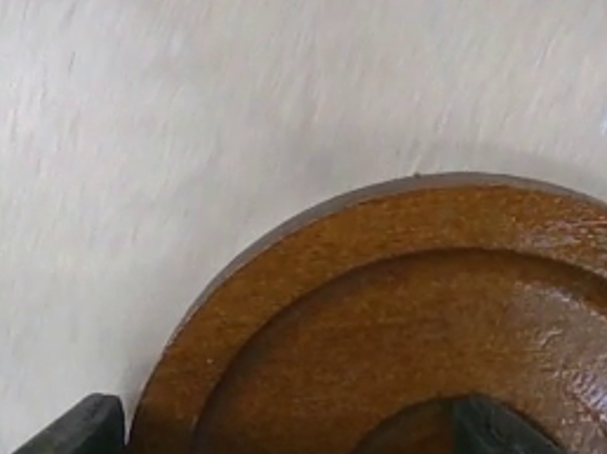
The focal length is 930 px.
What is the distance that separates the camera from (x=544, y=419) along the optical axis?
14.4 centimetres

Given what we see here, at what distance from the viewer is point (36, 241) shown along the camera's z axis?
0.147 metres

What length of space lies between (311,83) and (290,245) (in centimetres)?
2.4

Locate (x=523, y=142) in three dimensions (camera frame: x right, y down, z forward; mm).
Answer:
(33, -13, 142)

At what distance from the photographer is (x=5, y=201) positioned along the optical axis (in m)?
0.146

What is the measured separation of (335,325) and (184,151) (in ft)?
0.116

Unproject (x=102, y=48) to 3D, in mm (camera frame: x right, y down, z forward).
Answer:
(-30, -26, 141)

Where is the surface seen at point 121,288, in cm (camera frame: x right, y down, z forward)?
(-2.9, 1.0, 14.8)

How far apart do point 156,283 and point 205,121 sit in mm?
27

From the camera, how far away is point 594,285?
140mm

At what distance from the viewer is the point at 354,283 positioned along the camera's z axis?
0.461 ft

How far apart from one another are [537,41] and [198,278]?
0.063 metres

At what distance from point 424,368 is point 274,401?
24mm

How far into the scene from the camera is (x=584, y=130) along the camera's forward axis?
0.141 metres

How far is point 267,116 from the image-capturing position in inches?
5.62

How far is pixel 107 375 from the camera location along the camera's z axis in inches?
5.95

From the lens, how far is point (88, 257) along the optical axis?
14.8 centimetres

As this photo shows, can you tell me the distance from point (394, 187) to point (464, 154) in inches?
0.47
